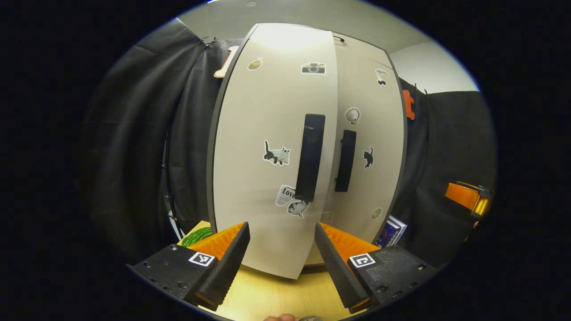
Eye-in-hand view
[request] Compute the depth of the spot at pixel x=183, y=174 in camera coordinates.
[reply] about 23.8 inches
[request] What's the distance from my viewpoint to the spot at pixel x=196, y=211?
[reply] about 26.1 inches
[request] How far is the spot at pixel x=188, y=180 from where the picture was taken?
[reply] about 24.4 inches
